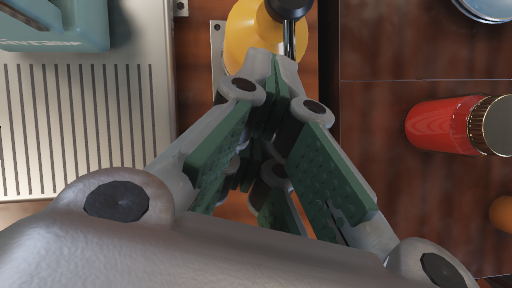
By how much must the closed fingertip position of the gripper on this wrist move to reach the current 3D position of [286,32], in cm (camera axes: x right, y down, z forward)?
(1.9, -5.6, 4.1)

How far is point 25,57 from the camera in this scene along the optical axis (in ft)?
0.916

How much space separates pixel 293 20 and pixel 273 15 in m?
0.013

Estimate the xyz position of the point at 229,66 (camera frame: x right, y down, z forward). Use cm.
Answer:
(-2.8, -8.2, 28.2)

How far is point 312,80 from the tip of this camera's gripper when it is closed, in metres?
0.252

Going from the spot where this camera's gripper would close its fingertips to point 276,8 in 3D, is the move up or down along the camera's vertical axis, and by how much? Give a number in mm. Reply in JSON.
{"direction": "up", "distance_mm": 68}

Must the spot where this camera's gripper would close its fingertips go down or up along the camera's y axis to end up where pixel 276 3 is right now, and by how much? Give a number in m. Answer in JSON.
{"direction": "up", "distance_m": 0.070}

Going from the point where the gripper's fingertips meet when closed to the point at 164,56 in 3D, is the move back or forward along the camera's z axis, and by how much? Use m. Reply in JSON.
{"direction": "forward", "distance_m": 0.171}

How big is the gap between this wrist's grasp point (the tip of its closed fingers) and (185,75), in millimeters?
234

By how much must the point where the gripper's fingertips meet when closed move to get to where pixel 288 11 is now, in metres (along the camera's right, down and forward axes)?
(0.020, -0.066, 0.034)

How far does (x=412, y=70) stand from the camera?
37.8cm

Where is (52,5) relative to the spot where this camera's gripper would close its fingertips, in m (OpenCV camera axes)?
(-0.160, -0.093, 0.080)

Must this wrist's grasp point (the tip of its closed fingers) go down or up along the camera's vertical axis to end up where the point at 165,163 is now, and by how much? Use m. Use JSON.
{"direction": "down", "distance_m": 0.019}

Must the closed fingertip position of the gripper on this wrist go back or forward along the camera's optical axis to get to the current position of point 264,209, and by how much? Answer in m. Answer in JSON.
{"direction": "back", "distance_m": 0.025}

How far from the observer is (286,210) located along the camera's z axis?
3.57 inches

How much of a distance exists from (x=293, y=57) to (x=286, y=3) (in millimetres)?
32

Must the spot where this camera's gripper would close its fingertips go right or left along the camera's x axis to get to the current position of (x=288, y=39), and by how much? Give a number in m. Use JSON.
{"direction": "right", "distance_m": 0.020}

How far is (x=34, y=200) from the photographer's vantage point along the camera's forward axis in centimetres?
29.2

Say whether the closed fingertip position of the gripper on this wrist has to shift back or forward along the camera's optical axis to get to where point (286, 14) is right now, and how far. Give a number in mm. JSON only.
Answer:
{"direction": "forward", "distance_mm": 35}

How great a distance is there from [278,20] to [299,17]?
14mm
